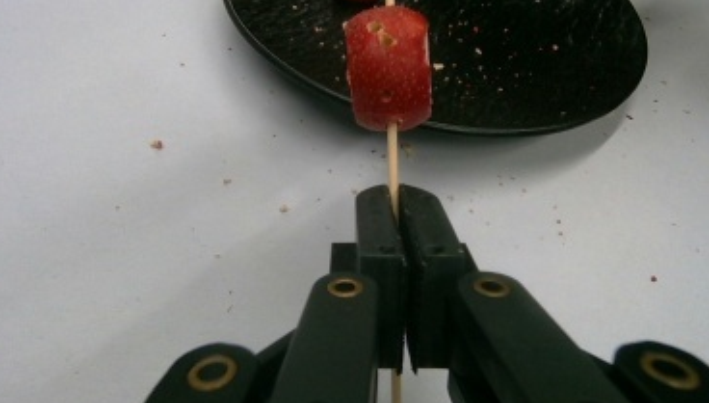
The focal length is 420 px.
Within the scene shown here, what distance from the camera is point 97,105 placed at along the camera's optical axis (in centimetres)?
16.6

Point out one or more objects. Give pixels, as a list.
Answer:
- wooden skewer [392, 155]

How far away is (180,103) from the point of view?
6.76 inches

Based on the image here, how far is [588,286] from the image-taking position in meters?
0.145

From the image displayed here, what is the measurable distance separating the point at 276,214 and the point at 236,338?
44 millimetres

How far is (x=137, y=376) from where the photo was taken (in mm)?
114

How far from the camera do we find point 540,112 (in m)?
0.164

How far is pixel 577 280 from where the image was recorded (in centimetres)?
14.6

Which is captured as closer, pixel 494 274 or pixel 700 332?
pixel 494 274

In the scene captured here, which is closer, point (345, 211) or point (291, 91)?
point (345, 211)

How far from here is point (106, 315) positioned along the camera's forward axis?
12.2cm

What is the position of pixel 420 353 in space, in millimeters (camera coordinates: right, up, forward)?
(12, -29, 79)

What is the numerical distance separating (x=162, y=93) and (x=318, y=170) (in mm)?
76

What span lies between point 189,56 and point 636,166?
204 millimetres

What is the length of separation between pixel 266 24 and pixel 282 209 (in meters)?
0.084

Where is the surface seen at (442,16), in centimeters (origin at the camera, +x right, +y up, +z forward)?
(4.5, 9.6, 21.5)

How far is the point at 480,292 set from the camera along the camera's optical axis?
0.068 metres

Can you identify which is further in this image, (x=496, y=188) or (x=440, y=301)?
(x=496, y=188)
